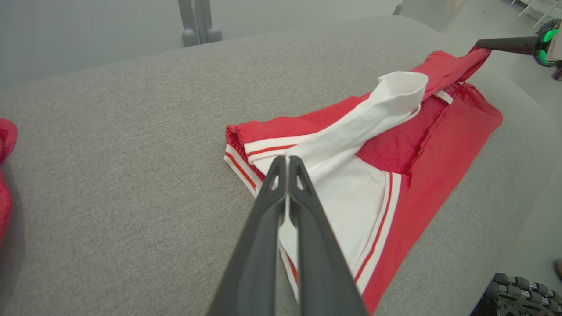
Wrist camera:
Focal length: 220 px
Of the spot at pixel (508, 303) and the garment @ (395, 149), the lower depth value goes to the garment @ (395, 149).
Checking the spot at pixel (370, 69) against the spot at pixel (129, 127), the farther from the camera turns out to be the spot at pixel (370, 69).
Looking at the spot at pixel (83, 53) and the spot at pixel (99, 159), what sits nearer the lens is the spot at pixel (99, 159).
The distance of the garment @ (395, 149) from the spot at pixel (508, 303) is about 43.0cm.
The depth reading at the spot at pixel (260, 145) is 20.9cm.
